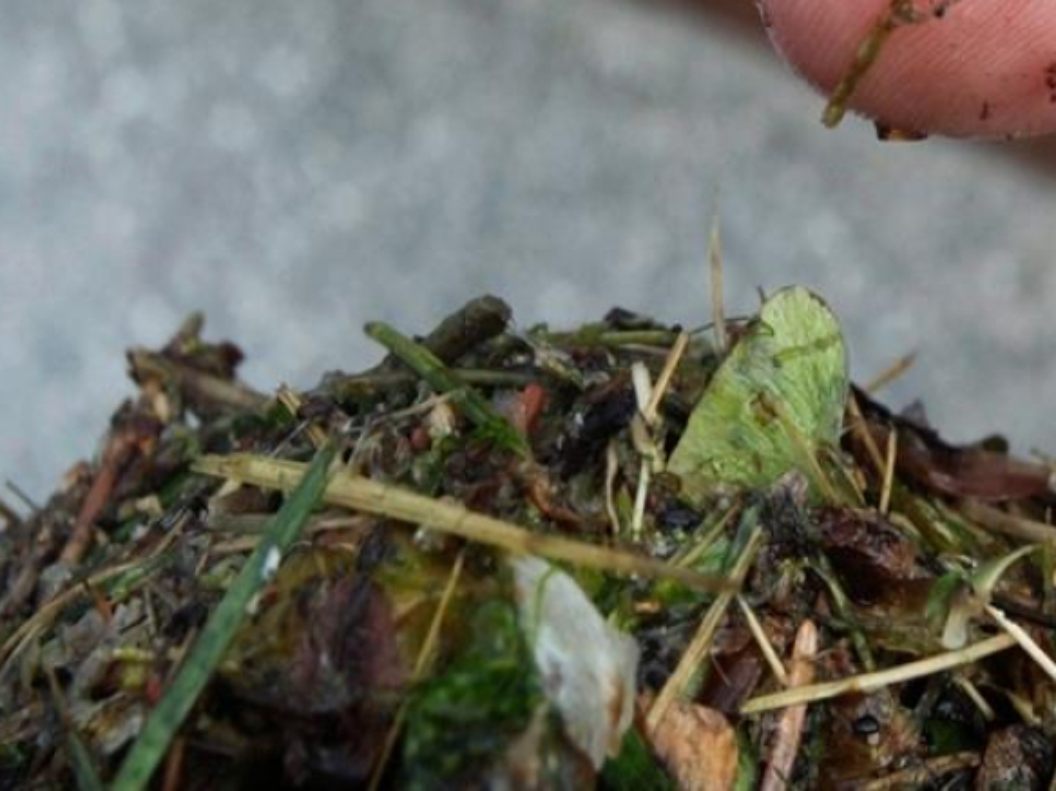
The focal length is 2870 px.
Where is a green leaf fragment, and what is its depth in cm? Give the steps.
Pixel: (768, 400)
Endpoints: (698, 496), (830, 310)
Size in pixels = sqrt((830 - 698)**2 + (496 - 310)**2) = 228 px
Actual size ~ 1.1 cm
Distance = focal length * actual size / size in pixels = 2870 * 1.1 / 228 = 13.8 cm
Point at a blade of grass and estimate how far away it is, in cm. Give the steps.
Pixel: (448, 386)
Endpoints: (372, 323), (528, 451)
Size in pixels = sqrt((528 - 372)**2 + (451 - 323)**2) = 202 px
Actual size ~ 1.0 cm
Distance = focal length * actual size / size in pixels = 2870 * 1.0 / 202 = 14.2 cm
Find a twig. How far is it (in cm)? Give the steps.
Pixel: (446, 516)
Endpoints: (196, 458), (725, 585)
Size in pixels = sqrt((725 - 196)**2 + (585 - 458)**2) = 544 px
Actual size ~ 2.5 cm
Distance = focal length * actual size / size in pixels = 2870 * 2.5 / 544 = 13.2 cm
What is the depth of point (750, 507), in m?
0.139
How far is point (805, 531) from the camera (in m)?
0.140
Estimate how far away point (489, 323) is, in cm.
14.9
